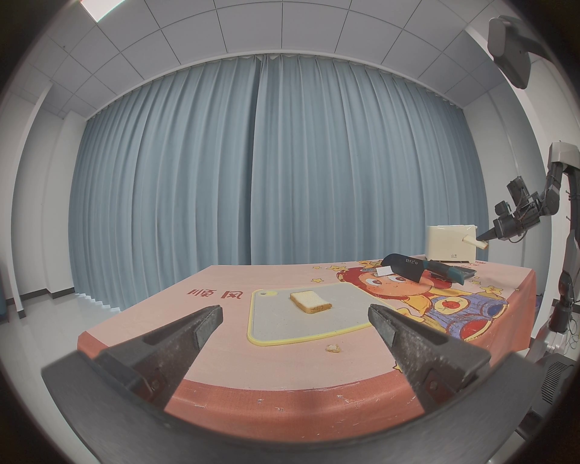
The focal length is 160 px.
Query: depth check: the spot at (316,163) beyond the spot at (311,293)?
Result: Yes
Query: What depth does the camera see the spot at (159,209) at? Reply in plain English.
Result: Maybe 1134 mm.
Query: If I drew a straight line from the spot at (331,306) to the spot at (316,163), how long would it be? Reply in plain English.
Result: Estimated: 1152 mm.
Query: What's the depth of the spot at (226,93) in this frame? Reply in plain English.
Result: Its depth is about 1134 mm.
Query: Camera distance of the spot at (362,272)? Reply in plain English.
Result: 516 mm or so.
